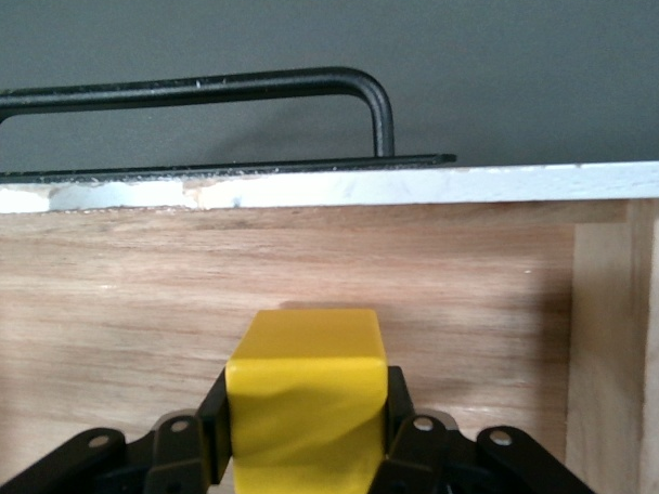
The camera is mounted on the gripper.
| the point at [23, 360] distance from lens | 198 millimetres |
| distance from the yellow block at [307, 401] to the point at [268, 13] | 232 millimetres |
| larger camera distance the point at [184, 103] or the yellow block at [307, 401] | The point at [184, 103] |
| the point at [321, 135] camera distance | 269 millimetres |
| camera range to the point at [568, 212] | 148 millimetres |
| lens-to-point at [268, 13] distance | 256 millimetres |
